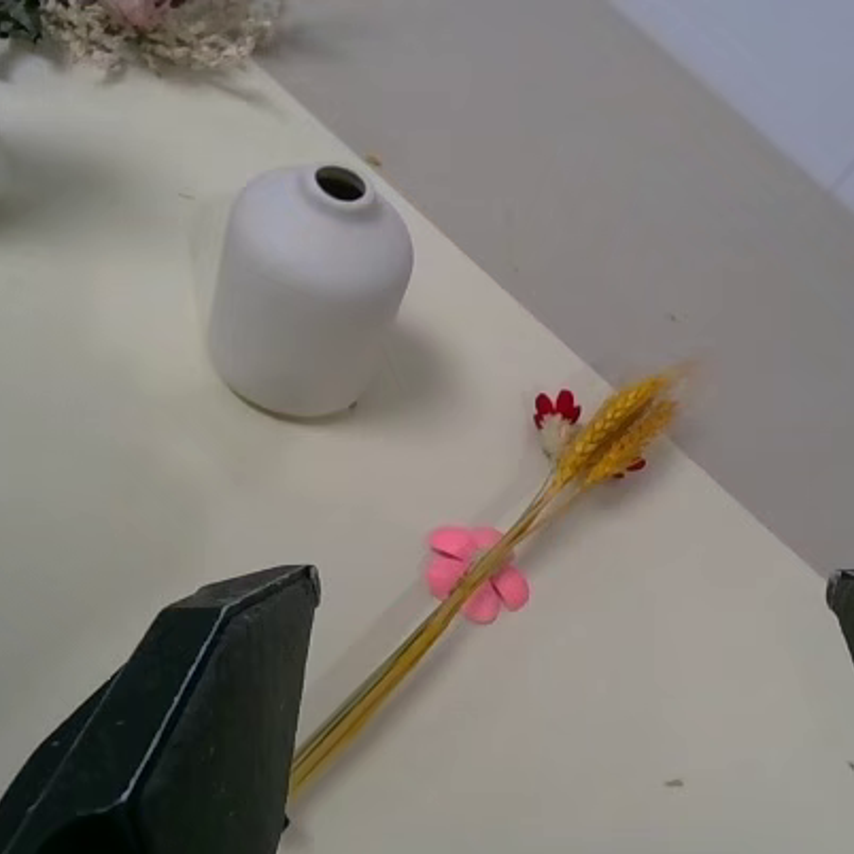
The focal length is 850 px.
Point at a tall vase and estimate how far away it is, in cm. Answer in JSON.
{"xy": [317, 255], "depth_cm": 29.8}
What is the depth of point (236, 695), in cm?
7.5
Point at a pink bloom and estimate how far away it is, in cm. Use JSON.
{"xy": [455, 547], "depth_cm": 35.2}
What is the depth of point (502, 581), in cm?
34.8
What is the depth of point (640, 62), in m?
0.703
